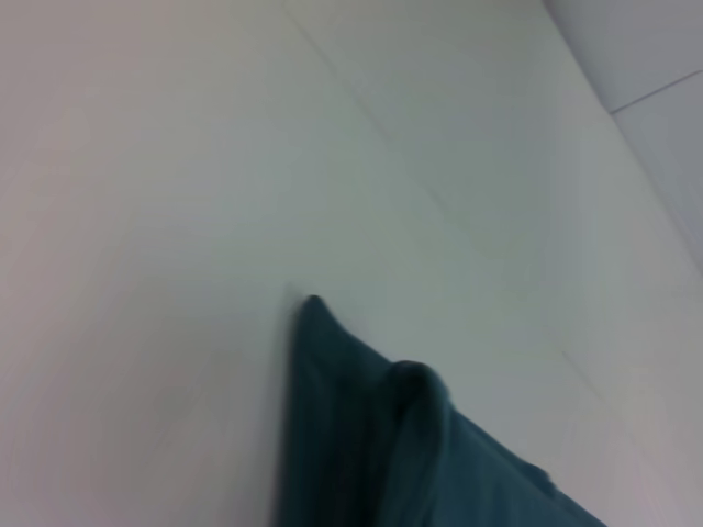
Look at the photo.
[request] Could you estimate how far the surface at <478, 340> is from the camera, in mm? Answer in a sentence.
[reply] Its depth is about 351 millimeters.
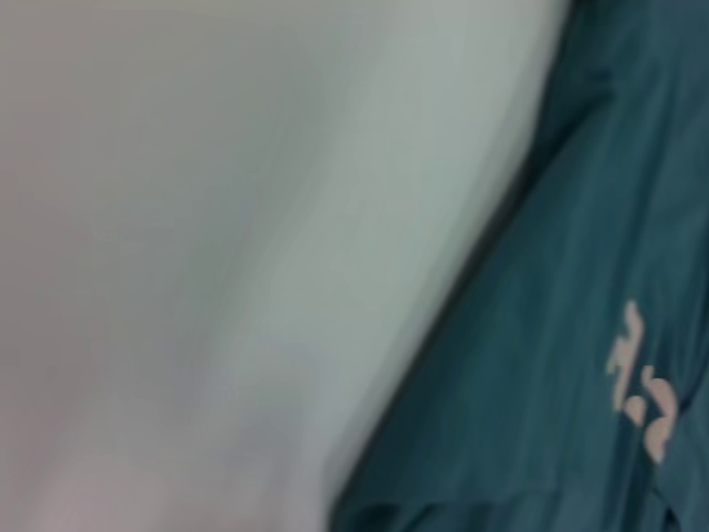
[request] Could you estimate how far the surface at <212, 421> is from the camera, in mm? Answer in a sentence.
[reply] Its depth is about 159 millimeters.
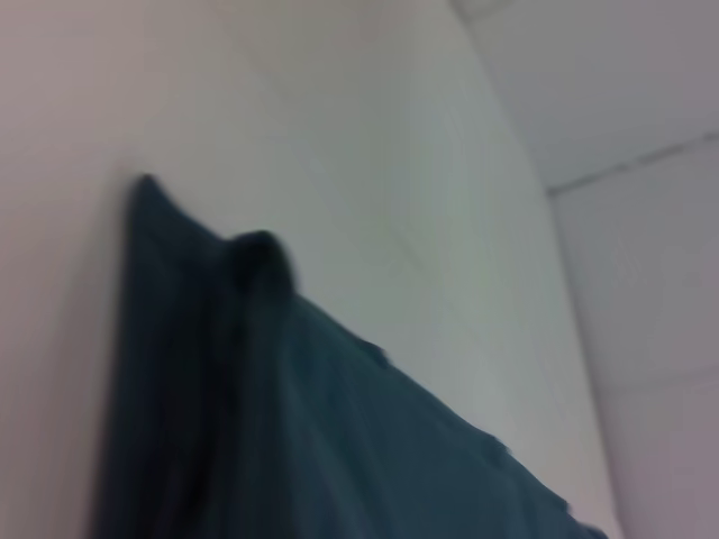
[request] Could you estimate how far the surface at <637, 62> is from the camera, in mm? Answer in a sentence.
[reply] Its depth is about 1005 millimeters.
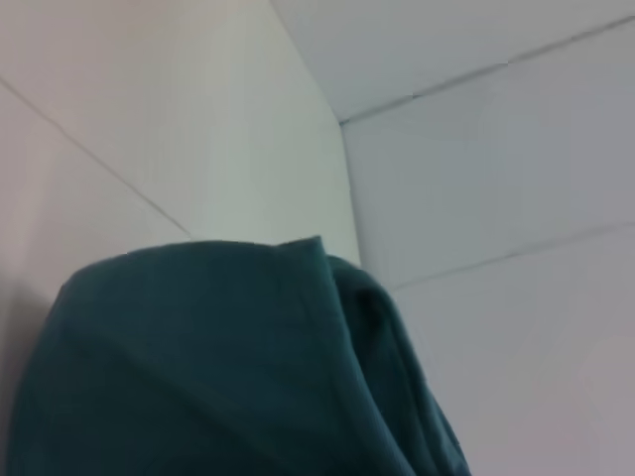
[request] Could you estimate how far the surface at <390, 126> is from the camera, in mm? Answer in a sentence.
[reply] Its depth is about 1182 millimeters.
